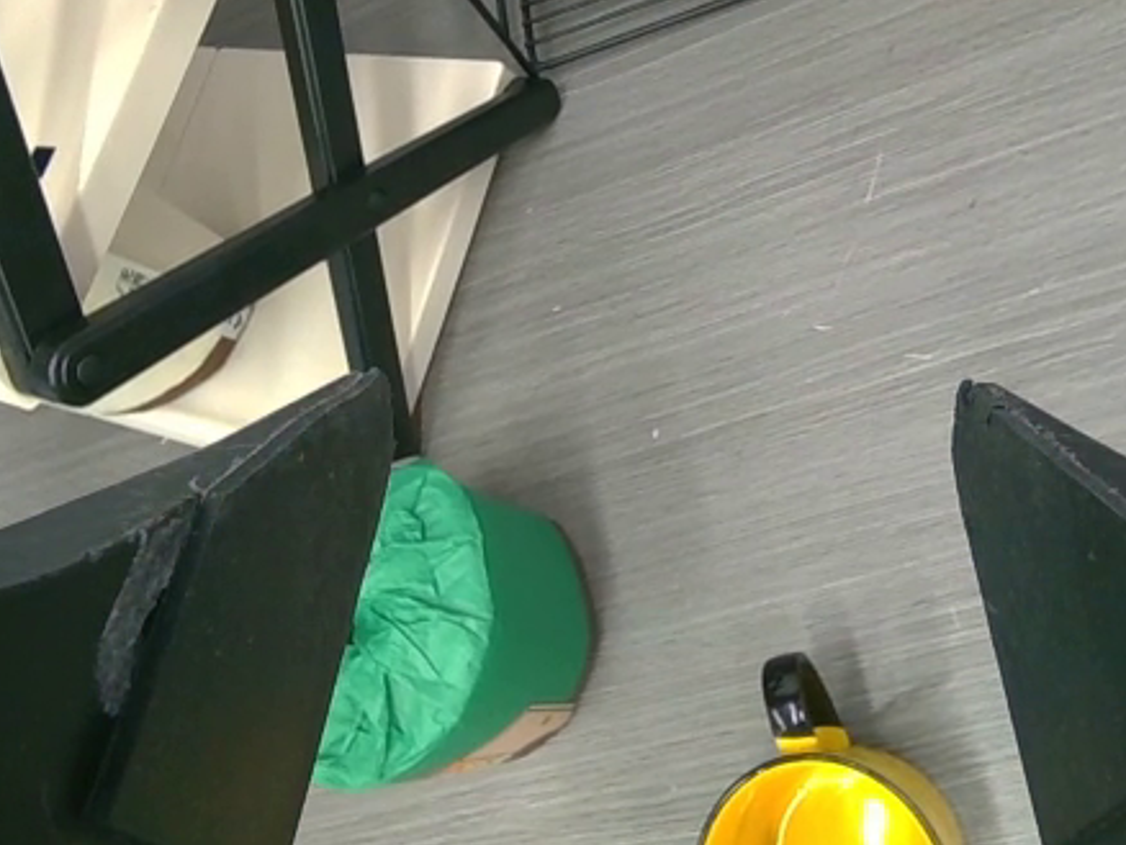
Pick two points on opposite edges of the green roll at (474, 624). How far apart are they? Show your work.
Real span ≈ 10.3 cm
Endpoints: (437, 768), (507, 502)
Apparent span = √((507 - 437)² + (768 - 502)²) = 275 px
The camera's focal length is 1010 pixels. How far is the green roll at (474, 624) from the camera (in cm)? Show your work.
Distance = focal length · real span / apparent span = 1010 · 10.3 / 275 = 37.8 cm
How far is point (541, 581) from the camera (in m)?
0.42
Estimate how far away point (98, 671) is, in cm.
7.7
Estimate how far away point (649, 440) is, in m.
0.49
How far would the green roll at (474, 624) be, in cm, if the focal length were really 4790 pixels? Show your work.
Distance = focal length · real span / apparent span = 4790 · 10.3 / 275 = 179.4 cm
